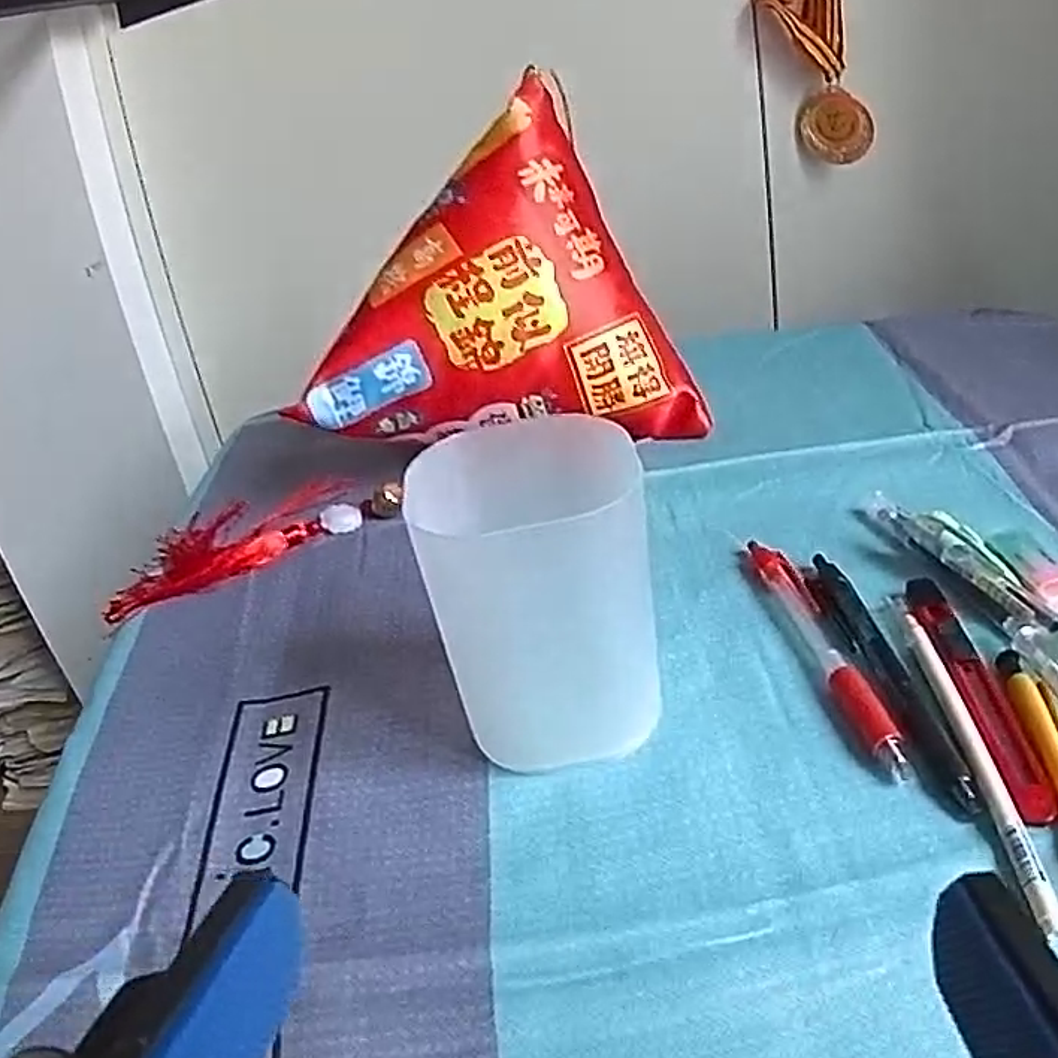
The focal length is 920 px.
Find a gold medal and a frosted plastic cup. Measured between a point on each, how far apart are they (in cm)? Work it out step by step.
Gold medal: pixel (836, 124), depth ~ 65.6 cm
Frosted plastic cup: pixel (579, 650), depth ~ 27.3 cm
Gap in the image plane ~ 46.4 cm
Depth gap = 65.6 - 27.3 = 38.3 cm
Distance = sqrt(gap in the image plane**2 + depth gap**2) = sqrt(46.4**2 + 38.3**2) = 60.2 cm
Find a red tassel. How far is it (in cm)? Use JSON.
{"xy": [196, 556], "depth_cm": 42.2}
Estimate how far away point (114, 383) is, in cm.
66.7
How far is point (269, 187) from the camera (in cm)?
64.8
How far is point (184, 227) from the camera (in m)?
0.656
